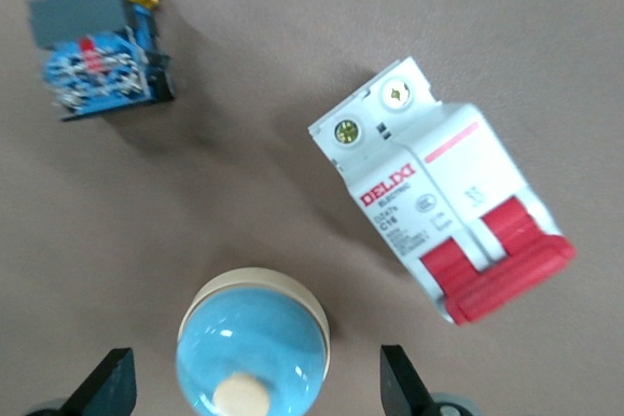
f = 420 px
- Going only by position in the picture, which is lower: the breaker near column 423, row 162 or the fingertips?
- In the picture, the fingertips appear lower than the breaker near column 423, row 162.
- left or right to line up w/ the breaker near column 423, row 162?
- The lateral correction needed for the breaker near column 423, row 162 is to the right.
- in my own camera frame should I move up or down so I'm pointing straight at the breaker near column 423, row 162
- In the wrist camera image, pointing straight at the breaker near column 423, row 162 requires the gripper to move up.
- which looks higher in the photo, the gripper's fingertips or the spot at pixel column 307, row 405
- In the photo, the gripper's fingertips appear higher than the spot at pixel column 307, row 405.
